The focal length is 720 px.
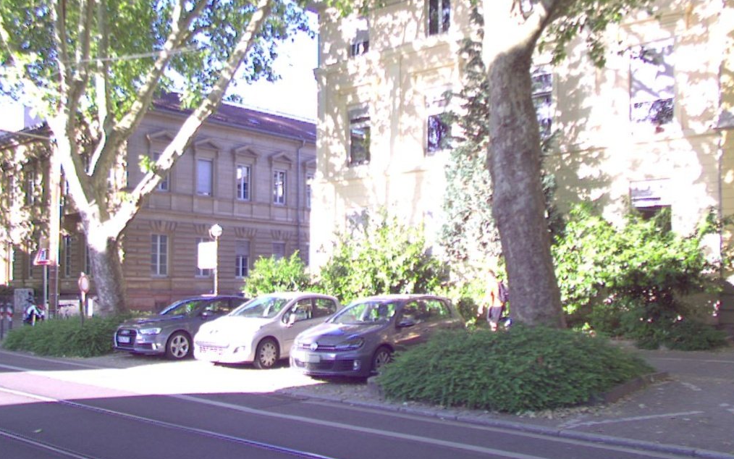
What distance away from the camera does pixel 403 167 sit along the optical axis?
2592 centimetres

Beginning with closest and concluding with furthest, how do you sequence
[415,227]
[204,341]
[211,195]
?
1. [204,341]
2. [415,227]
3. [211,195]

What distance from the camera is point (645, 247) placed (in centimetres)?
1743

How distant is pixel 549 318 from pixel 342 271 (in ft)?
38.4

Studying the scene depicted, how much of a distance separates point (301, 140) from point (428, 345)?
32.3 meters

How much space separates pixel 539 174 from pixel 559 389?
3.34 metres

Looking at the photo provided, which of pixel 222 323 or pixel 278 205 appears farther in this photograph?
pixel 278 205

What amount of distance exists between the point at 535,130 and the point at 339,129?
1690 cm

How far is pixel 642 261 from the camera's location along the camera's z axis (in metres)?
16.6

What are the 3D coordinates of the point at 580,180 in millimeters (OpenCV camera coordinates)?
(6246, -1373, 21853)

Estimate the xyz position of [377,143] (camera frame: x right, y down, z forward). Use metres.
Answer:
(0.34, -3.03, 26.69)

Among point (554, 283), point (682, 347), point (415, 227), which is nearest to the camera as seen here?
point (554, 283)

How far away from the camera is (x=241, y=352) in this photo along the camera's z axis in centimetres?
1367

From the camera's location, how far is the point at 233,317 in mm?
14925

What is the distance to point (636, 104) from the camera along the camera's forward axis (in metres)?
21.4

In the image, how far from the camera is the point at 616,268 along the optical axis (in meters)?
17.2

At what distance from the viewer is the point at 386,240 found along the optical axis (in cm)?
2239

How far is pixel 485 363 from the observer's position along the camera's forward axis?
10350 millimetres

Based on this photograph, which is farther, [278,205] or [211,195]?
[278,205]

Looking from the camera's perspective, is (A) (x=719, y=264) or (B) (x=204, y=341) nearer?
(B) (x=204, y=341)

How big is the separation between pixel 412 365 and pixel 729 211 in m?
11.9

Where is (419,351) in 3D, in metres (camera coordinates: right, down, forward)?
(0.93, 2.13, 12.94)

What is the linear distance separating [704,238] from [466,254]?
5.74 m
